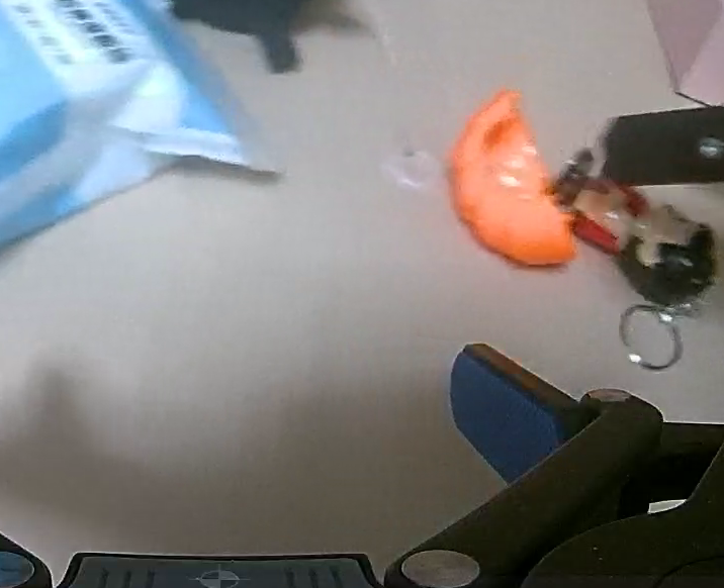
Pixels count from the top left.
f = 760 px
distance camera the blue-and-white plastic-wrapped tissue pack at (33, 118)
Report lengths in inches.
The camera is 7.0 inches from the blue-and-white plastic-wrapped tissue pack at (33, 118).
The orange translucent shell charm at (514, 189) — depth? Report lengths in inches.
9.3 inches.
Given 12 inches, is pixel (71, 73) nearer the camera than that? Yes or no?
yes
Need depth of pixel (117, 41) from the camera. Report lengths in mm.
Close to 196 millimeters.
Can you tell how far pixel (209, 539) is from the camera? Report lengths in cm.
Somewhere near 17.5 centimeters.
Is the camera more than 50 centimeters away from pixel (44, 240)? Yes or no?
no
